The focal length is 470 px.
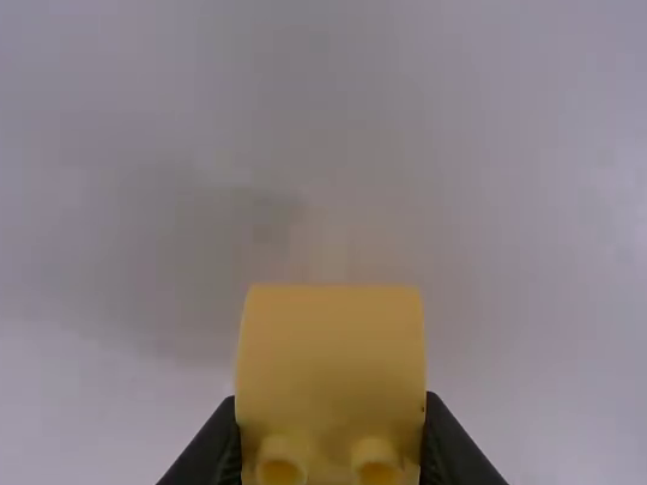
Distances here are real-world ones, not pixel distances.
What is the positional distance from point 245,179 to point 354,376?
0.152 ft

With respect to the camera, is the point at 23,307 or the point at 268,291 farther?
the point at 23,307

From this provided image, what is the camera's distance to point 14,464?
13.7 centimetres

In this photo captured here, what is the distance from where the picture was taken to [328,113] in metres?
0.093

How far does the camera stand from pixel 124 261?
107mm

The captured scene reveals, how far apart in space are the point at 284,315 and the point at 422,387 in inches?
1.04

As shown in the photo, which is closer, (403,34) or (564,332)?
(403,34)

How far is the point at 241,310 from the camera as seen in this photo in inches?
4.45

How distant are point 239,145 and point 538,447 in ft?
0.393

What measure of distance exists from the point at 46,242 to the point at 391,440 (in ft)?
0.279

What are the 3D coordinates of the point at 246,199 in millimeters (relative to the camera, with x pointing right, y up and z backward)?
(-16, 9, -100)

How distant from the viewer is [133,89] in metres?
0.091

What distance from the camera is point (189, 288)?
11.0cm

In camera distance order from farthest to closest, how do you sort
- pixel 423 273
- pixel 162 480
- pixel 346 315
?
pixel 423 273 > pixel 346 315 > pixel 162 480

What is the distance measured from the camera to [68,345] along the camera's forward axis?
0.118 meters

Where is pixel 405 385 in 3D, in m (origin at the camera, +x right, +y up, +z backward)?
(0.014, -0.024, -0.078)

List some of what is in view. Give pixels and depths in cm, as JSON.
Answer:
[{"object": "yellow block", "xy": [331, 353], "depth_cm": 7.8}]

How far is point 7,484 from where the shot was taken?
5.54 inches
